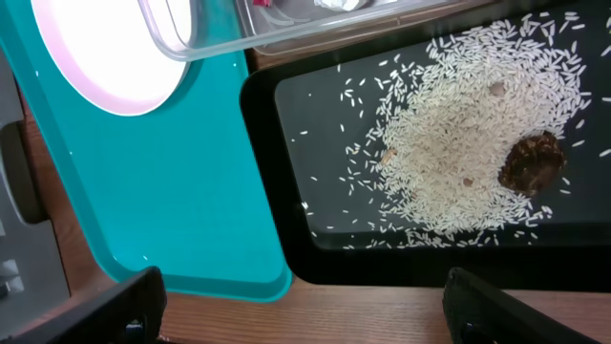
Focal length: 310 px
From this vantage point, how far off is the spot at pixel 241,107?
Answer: ~239 millimeters.
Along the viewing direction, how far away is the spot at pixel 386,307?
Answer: ~302 millimeters.
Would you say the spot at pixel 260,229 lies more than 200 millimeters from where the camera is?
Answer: Yes.
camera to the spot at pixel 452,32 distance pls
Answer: ~207 millimeters.
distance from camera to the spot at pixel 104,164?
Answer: ~378 millimeters.
